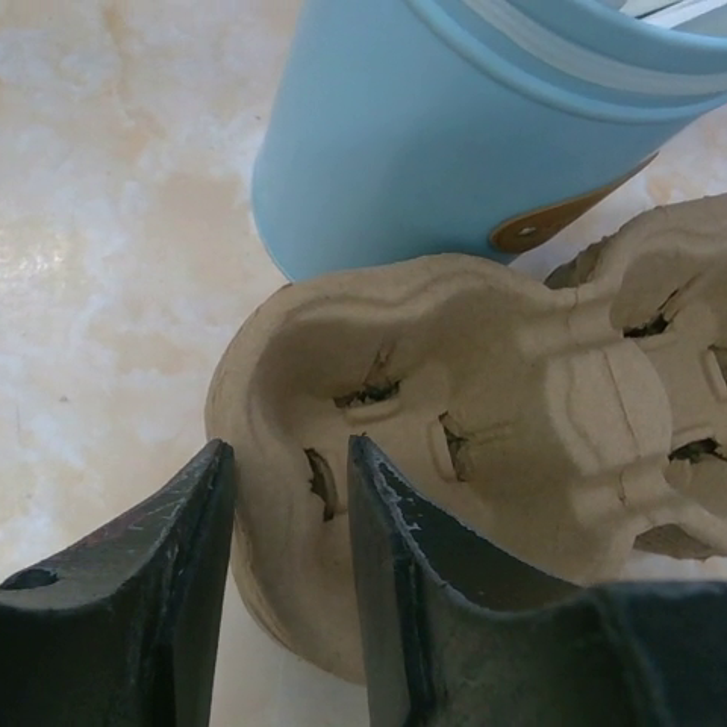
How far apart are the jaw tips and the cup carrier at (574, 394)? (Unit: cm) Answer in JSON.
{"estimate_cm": 8.4}
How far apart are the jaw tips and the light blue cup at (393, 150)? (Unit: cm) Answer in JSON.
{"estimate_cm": 8.0}
